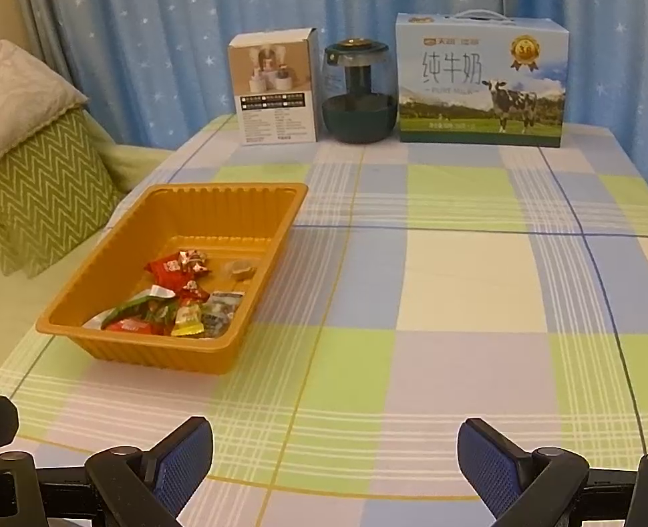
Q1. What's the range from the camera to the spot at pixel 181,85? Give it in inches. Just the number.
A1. 54.3

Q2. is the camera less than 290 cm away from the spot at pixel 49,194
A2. Yes.

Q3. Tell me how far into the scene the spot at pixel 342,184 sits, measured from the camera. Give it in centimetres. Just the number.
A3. 70.9

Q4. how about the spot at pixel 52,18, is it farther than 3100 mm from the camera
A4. No.

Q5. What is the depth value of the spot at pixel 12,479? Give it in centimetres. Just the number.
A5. 7.2

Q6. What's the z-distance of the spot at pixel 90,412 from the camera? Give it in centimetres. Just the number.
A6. 41.2

